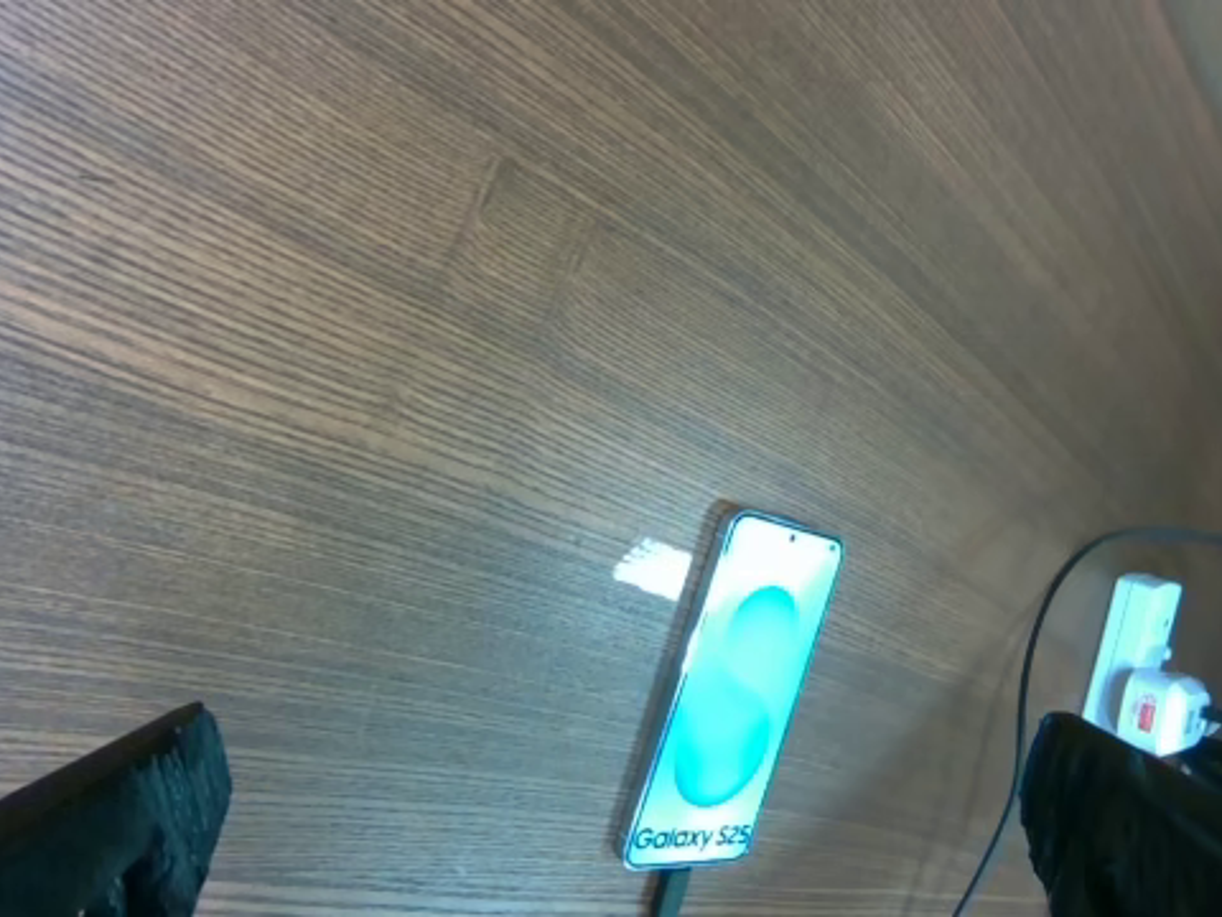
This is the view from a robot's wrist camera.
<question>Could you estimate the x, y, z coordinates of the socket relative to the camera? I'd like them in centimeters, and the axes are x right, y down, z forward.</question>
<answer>34.0, 10.2, 55.3</answer>
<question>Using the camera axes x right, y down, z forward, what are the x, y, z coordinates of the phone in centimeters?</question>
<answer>5.5, 4.1, 33.1</answer>
